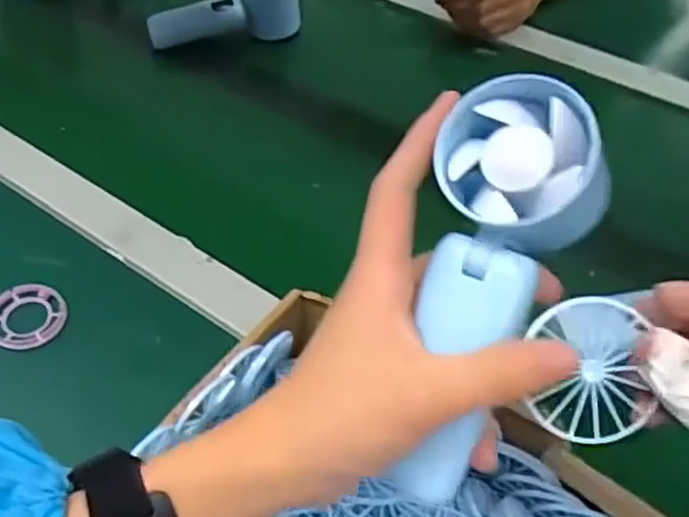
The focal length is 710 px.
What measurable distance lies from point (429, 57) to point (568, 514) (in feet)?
2.125

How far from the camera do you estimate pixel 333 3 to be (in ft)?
2.682

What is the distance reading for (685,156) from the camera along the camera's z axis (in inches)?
34.63

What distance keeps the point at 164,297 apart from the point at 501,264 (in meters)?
0.287

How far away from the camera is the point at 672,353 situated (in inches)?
9.73

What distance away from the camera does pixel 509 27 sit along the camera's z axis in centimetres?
74.1

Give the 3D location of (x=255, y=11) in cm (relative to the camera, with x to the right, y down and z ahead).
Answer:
(-9.2, -25.1, 71.5)

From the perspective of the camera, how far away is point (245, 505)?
24.8cm

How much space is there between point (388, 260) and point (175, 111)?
2.009 ft

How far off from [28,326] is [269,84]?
441mm

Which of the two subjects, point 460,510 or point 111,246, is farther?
point 111,246

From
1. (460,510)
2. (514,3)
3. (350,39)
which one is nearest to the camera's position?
(460,510)

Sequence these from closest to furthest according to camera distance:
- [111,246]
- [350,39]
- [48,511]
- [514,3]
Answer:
1. [48,511]
2. [111,246]
3. [514,3]
4. [350,39]

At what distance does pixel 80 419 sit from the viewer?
1.403 ft

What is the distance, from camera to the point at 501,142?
264 mm

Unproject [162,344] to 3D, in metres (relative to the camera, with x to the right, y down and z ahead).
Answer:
(-0.122, 0.058, 0.461)

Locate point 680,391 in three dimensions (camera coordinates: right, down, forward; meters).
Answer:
(0.108, 0.043, 0.243)

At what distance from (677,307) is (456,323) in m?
0.071

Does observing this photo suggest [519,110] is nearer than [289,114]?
Yes

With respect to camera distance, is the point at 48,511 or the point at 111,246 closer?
the point at 48,511

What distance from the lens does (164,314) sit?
0.474 m

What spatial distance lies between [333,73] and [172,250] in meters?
0.422

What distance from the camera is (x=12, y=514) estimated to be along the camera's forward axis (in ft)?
0.766
